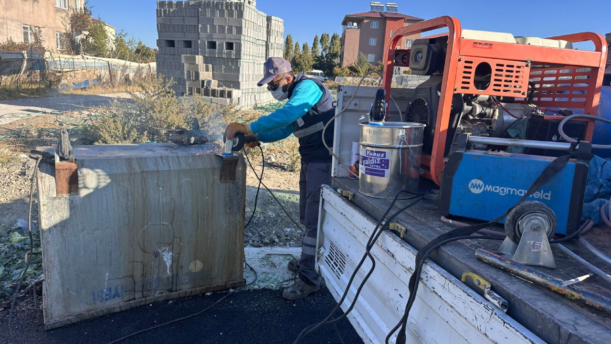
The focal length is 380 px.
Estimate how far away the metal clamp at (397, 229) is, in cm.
172.8
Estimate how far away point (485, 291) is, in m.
1.185
